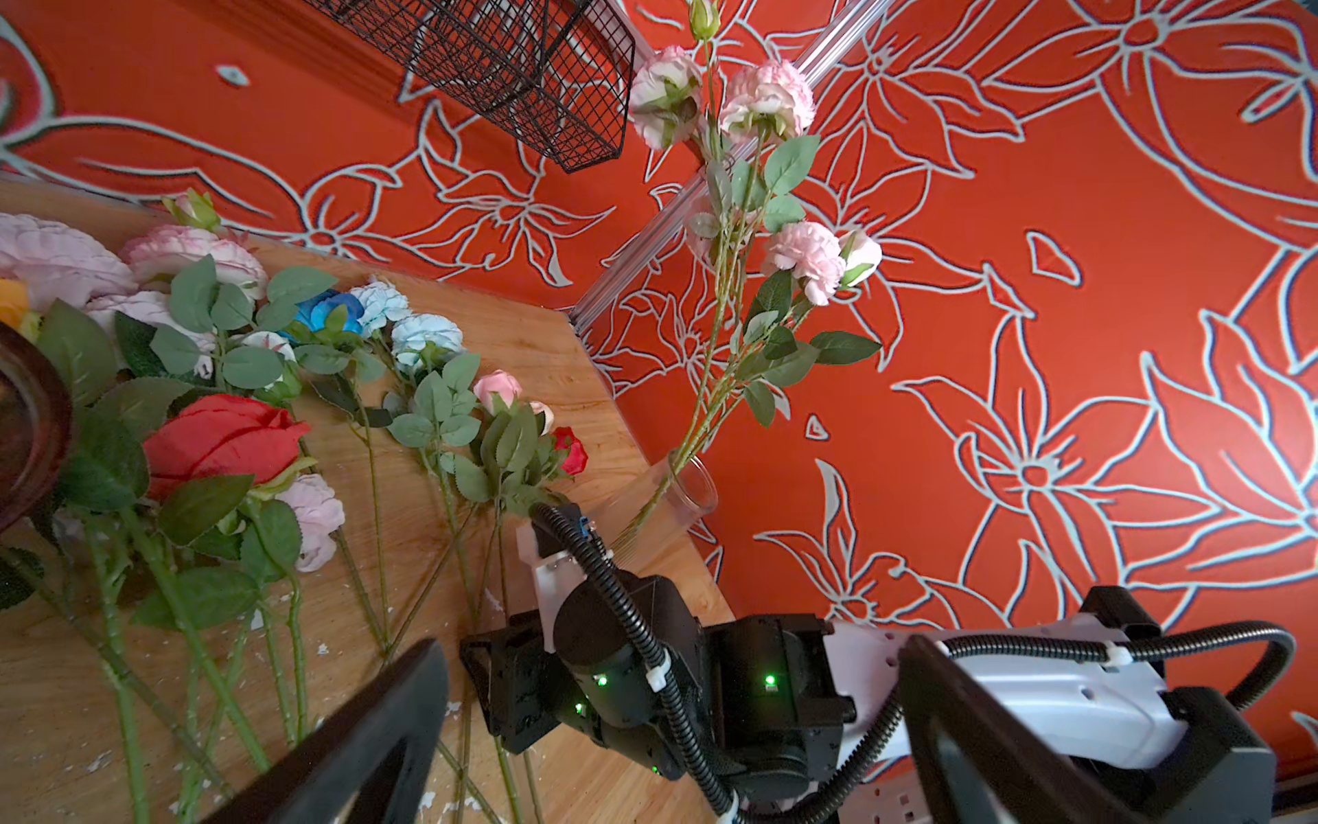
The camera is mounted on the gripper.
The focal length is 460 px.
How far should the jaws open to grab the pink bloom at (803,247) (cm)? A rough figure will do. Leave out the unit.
5

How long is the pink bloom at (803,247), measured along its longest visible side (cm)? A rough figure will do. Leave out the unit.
7

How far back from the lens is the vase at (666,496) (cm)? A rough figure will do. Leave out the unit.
43

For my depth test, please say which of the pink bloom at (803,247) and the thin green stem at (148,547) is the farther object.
pink bloom

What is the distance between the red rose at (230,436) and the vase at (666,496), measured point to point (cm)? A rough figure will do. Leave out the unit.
31

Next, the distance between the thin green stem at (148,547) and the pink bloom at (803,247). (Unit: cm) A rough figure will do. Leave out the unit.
47

